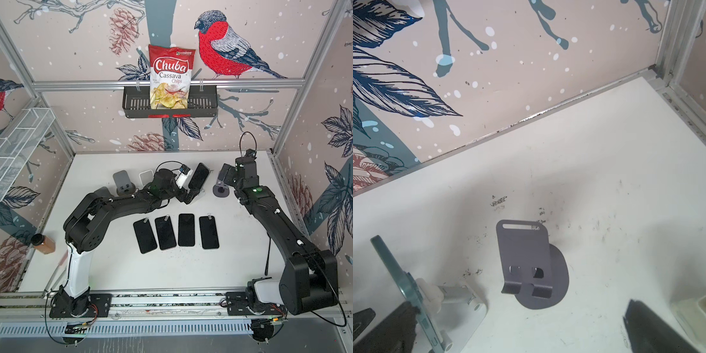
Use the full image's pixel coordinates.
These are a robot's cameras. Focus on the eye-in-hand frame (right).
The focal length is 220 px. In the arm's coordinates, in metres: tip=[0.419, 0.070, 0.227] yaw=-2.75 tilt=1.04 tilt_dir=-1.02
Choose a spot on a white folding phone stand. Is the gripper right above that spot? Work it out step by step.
White folding phone stand: at (459, 315)
Spot straight below the gripper: (565, 327)
Gap right in the picture ≈ -0.145 m
Gap up in the picture ≈ 0.012 m
Picture right, in the arm's axes = (cos(yaw), sin(yaw)) = (cos(-2.75), sin(-2.75)) = (-0.924, -0.382)
Picture up, in the arm's axes = (-sin(yaw), cos(yaw)) = (0.382, -0.924)
Move = gap right × picture right + gap up × picture up = -0.145 × (-0.924, -0.382) + 0.012 × (0.382, -0.924) = (0.139, 0.044) m
New position = tip + move = (0.419, 0.070) + (0.139, 0.044) = (0.558, 0.114) m
Length of the move = √(0.139² + 0.044²) = 0.146 m
Lined up (within 0.02 m)? 0.146 ≥ 0.02, so no
